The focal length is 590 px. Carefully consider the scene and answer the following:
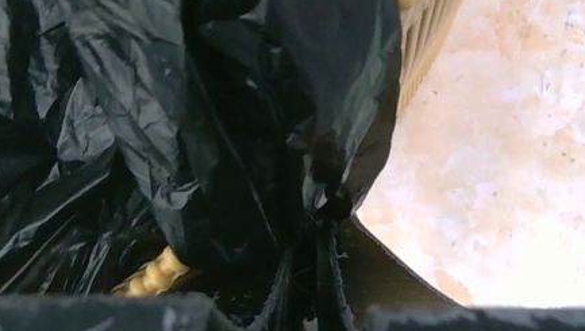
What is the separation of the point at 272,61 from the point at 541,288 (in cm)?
31.3

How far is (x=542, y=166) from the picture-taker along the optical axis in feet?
1.143

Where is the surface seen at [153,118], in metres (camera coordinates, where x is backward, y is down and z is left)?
(-0.088, -0.007, 0.021)

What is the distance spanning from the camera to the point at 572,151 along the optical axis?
34.5 cm

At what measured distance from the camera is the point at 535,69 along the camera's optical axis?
0.352 meters

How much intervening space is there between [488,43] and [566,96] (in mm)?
58

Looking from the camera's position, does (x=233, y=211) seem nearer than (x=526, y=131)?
Yes

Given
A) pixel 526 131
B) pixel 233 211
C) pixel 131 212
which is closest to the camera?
pixel 233 211

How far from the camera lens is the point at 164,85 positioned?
8.6 cm

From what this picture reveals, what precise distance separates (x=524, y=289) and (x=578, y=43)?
154 millimetres

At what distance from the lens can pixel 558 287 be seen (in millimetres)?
344

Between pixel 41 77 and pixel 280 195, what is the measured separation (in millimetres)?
113

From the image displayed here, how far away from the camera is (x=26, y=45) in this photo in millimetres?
176

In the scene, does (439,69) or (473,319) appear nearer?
(473,319)

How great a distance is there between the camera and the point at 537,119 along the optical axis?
350 mm

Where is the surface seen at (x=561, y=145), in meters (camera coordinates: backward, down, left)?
(-0.347, -0.012, -0.164)

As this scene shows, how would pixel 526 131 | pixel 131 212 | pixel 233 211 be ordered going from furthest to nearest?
pixel 526 131
pixel 131 212
pixel 233 211

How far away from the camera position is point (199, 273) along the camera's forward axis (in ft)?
0.307

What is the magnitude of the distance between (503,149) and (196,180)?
30.2 cm

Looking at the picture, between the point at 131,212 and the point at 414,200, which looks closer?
the point at 131,212

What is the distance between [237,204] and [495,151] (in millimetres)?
296

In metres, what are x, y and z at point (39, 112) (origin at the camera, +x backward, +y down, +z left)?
(-0.175, -0.016, 0.074)

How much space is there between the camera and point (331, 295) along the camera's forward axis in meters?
0.080
